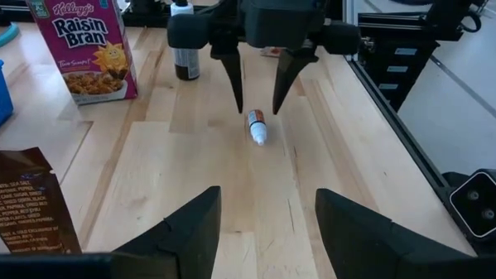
The distance separating the dark bottle near x=187, y=60 from the fingertips is 30 cm.
For the jaws to reach the Raisin Bran box near x=86, y=50, they need to travel 18 cm left, 6 cm up and 21 cm forward.
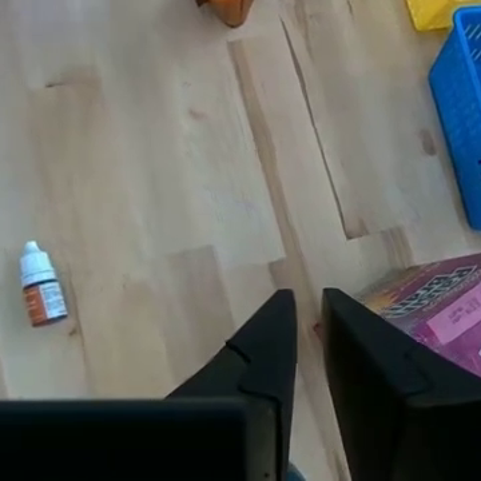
The distance separating the pink printed cardboard carton near x=477, y=314 from the fingertips is 9 cm.
For the jaws to reach the blue slotted plastic basket near x=477, y=120, they need to travel 12 cm right, 3 cm up and 19 cm forward.
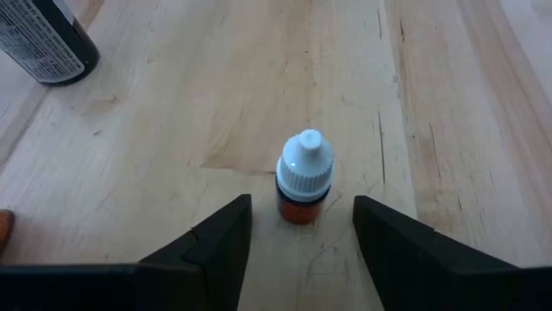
The distance separating the taller dark bottle near x=42, y=39 from the fingertips is 14 cm.
For the jaws to reach the small bottle near x=304, y=176, they need to travel 0 cm left, 2 cm up and 3 cm back.
